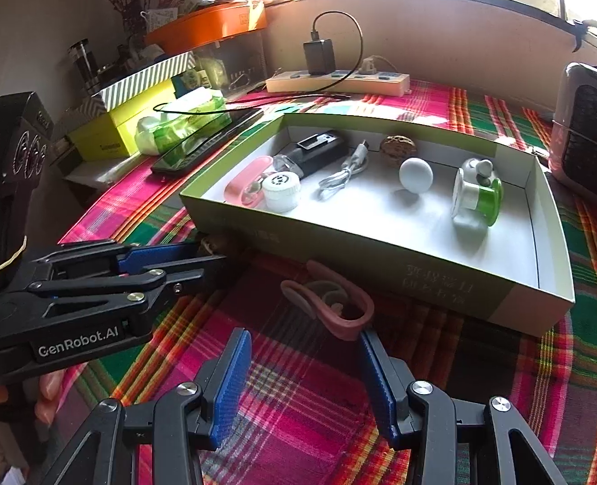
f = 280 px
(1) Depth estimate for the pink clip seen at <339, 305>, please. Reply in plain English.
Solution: It's 0.125 metres away.
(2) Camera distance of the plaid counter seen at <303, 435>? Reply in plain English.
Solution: The plaid counter seen at <303, 435> sits about 0.097 metres away.
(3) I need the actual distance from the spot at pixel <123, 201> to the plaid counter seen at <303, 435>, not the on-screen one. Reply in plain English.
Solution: Straight line: 0.309 metres.
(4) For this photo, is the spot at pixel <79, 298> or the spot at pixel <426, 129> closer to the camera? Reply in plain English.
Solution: Looks like the spot at pixel <79, 298>.
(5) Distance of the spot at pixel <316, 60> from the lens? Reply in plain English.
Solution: That's 0.403 metres.
